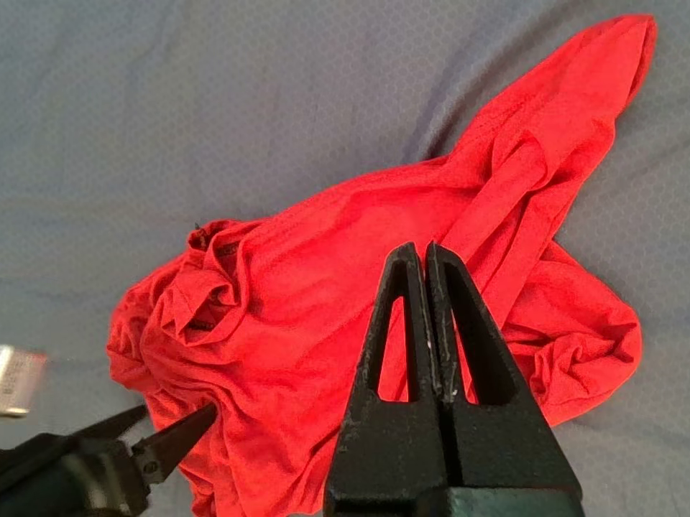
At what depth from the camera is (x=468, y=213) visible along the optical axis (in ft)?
0.908

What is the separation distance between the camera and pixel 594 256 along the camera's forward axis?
0.936 ft

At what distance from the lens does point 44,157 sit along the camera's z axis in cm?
43.1

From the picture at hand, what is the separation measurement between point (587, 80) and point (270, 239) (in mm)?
229

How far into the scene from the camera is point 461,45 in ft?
0.960

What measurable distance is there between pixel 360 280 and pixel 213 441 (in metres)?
0.168

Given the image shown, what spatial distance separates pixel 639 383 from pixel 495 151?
17.1 cm

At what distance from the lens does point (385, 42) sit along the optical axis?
313 mm

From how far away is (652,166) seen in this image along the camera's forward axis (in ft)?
0.881

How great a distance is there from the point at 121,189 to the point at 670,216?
0.412 m

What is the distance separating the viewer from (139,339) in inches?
14.28

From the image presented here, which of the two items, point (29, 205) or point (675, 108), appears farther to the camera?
point (29, 205)

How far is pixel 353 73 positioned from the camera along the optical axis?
0.328m

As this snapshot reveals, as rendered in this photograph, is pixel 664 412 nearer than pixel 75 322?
Yes

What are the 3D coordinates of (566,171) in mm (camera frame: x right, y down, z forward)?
(135, -53, 272)

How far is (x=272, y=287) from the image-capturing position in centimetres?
34.1

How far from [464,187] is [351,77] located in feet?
0.376

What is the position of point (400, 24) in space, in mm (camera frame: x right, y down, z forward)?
(37, -155, 304)

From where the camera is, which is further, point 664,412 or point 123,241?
point 123,241

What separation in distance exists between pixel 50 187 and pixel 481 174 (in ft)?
1.227

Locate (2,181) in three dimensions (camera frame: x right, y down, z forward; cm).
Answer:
(-31.2, -7.1, 45.0)
